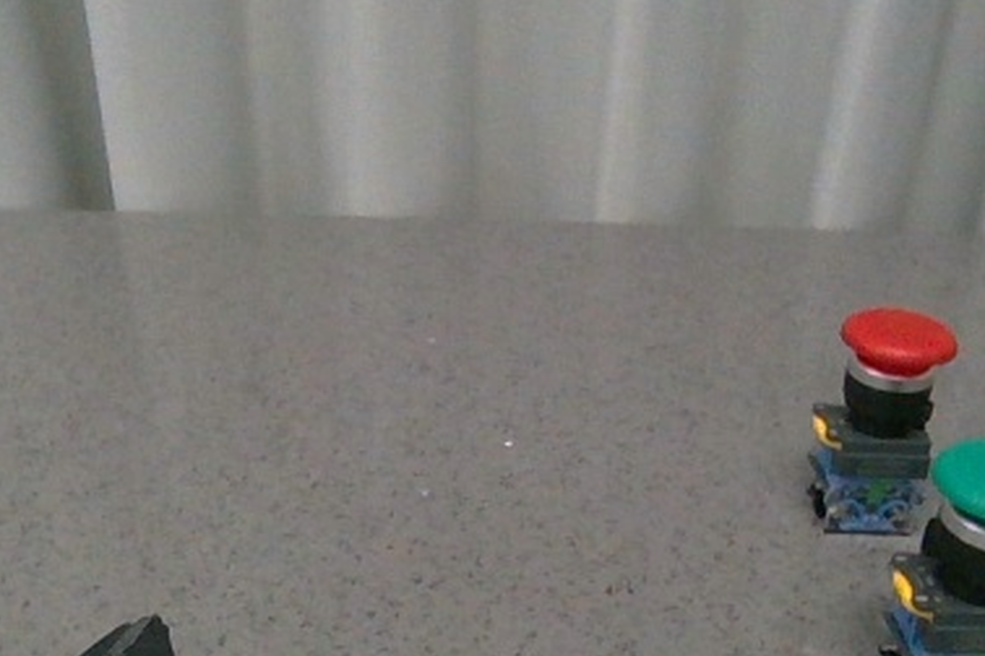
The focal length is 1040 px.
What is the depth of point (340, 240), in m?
0.655
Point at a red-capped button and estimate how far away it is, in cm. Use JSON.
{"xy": [897, 342], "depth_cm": 35.1}
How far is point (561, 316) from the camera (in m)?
0.552
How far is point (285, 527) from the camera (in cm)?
37.9
